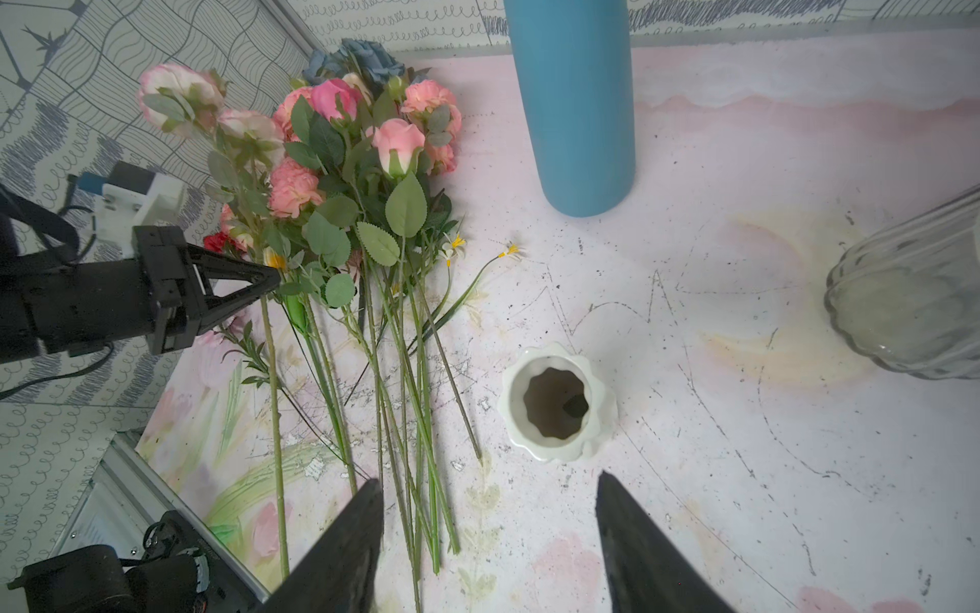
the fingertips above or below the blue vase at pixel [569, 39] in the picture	below
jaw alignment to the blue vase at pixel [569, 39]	right by 0.05 m, up by 0.13 m
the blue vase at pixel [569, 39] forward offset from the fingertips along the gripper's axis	0.20 m
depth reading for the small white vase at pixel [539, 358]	0.17 m
